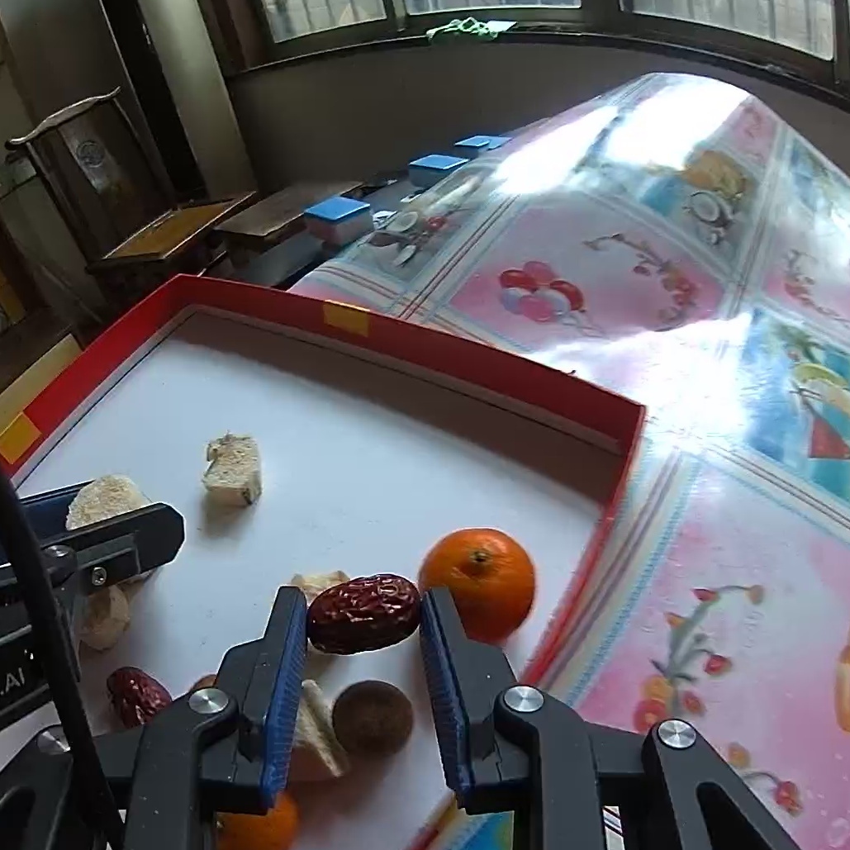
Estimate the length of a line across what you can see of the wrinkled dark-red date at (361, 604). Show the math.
True span ≈ 1.8 cm
Endpoints: (357, 578), (370, 650)
Span in pixels = √((370 - 357)² + (650 - 578)²) = 73 px
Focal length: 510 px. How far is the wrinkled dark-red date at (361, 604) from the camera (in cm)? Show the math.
Depth = focal length · true span / span in pixels = 510 · 1.8 / 73 = 12.6 cm
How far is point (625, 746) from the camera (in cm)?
7.0
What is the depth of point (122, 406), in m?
0.257
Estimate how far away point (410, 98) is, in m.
1.180
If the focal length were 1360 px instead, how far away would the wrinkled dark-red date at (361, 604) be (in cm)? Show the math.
Depth = focal length · true span / span in pixels = 1360 · 1.8 / 73 = 33.5 cm
